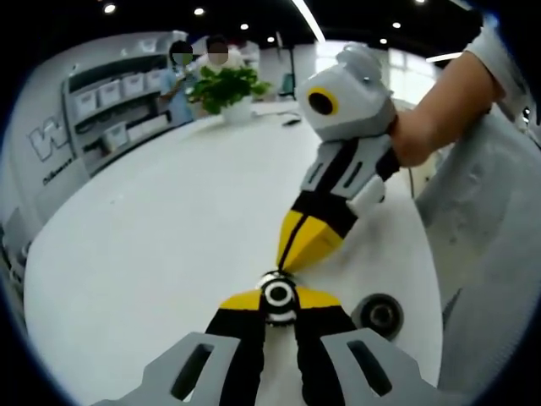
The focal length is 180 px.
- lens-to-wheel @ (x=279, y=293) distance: 12.2 centimeters
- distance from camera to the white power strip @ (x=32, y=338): not in the image
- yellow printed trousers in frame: no
